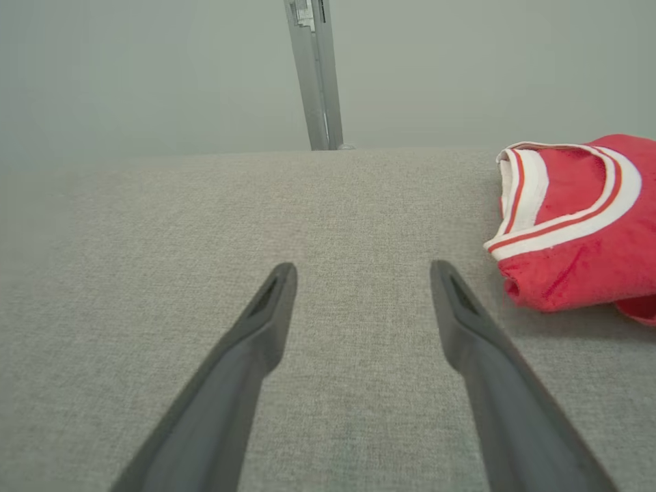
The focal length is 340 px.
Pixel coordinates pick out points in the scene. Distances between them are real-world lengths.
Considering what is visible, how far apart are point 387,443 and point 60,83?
2.888ft

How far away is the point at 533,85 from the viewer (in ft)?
1.784

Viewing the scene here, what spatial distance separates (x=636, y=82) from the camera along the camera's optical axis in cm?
50.3

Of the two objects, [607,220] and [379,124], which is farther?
[379,124]

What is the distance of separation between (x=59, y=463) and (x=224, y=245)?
6.06 inches

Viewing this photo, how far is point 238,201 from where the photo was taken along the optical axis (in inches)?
12.29

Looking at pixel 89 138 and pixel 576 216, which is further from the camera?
pixel 89 138

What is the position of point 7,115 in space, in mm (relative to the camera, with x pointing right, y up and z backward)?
(-701, 285, -745)

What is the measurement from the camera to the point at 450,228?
248 mm

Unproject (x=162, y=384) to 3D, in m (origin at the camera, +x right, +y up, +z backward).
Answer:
(-0.089, -0.074, -0.185)

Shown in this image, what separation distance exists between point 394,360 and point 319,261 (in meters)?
0.089

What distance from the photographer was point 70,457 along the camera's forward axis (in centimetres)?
16.4

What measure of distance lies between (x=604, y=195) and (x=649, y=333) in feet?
0.259

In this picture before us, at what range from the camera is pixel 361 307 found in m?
0.203

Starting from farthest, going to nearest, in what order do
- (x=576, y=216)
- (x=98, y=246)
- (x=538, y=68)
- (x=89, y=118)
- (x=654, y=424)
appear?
(x=89, y=118)
(x=538, y=68)
(x=98, y=246)
(x=576, y=216)
(x=654, y=424)

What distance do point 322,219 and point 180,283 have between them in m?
0.114

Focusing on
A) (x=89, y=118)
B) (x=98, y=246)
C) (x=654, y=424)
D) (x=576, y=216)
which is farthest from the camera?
(x=89, y=118)

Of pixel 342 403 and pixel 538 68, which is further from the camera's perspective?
pixel 538 68

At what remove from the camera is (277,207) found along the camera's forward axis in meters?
0.296

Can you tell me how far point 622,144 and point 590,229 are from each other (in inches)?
4.19

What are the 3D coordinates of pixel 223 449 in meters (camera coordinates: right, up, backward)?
(-0.019, -0.037, -0.062)

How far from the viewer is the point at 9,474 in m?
0.162

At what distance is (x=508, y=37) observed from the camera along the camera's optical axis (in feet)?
1.675
